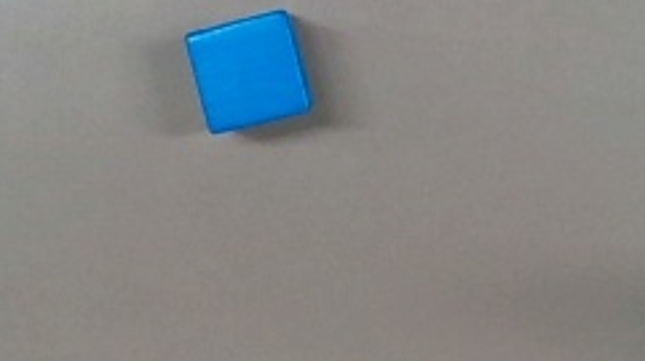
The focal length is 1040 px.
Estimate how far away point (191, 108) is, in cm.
54.2
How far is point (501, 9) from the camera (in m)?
0.530
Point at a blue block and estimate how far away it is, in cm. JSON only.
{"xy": [250, 78], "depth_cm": 48.9}
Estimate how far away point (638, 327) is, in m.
0.556
